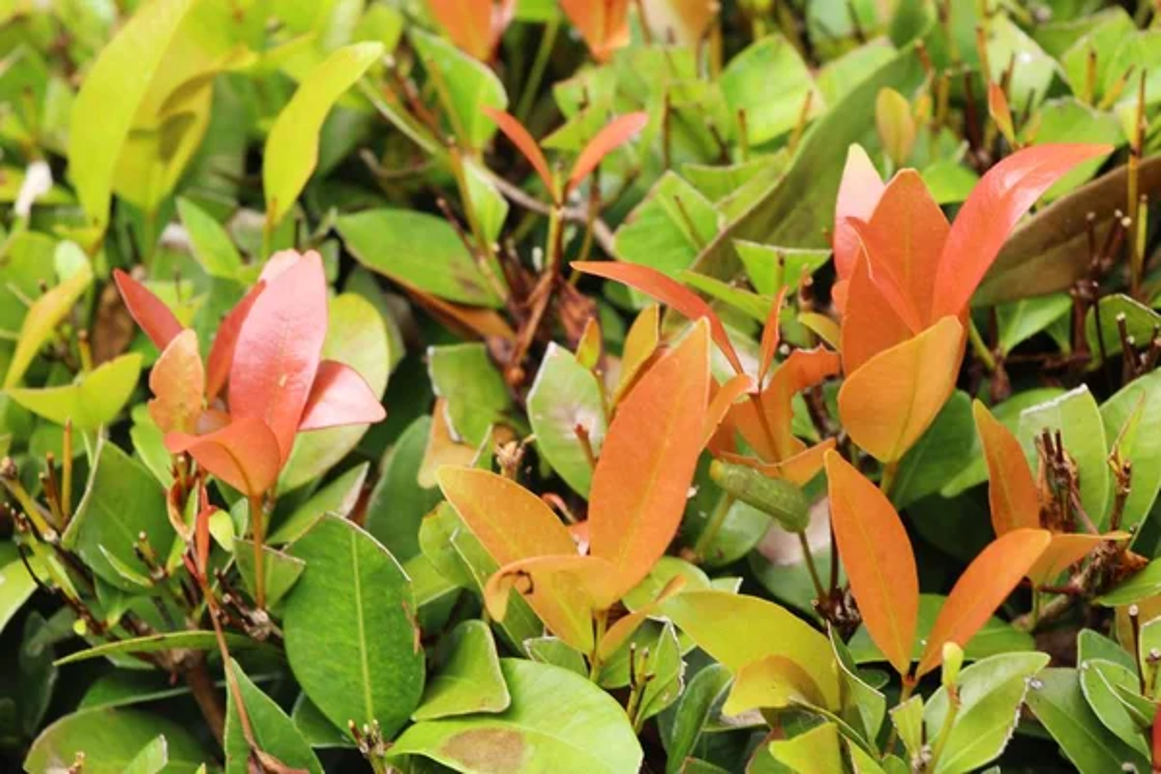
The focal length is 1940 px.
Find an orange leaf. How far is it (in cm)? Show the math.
Location: (651, 461)
Edges: (622, 589), (699, 322)
Span in pixels = sqrt((699 - 622)^2 + (589 - 322)^2) = 278 px
Actual span ≈ 5.0 cm
Depth = focal length * actual span / span in pixels = 1940 * 5.0 / 278 = 34.9 cm
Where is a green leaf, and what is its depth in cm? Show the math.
Location: (353, 629)
Edges: (326, 517), (387, 736)
Span in pixels = sqrt((387 - 326)^2 + (736 - 517)^2) = 227 px
Actual span ≈ 4.5 cm
Depth = focal length * actual span / span in pixels = 1940 * 4.5 / 227 = 38.5 cm
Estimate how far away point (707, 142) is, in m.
0.48
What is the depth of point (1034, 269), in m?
0.42
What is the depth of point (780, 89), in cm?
47.3
